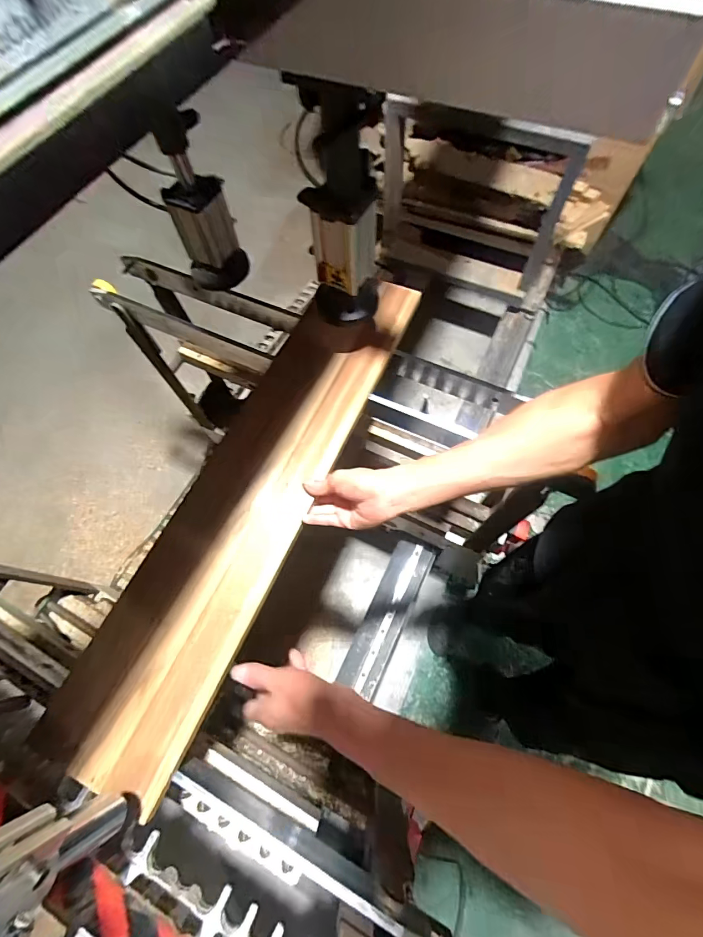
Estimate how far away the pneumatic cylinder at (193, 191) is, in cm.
58.0
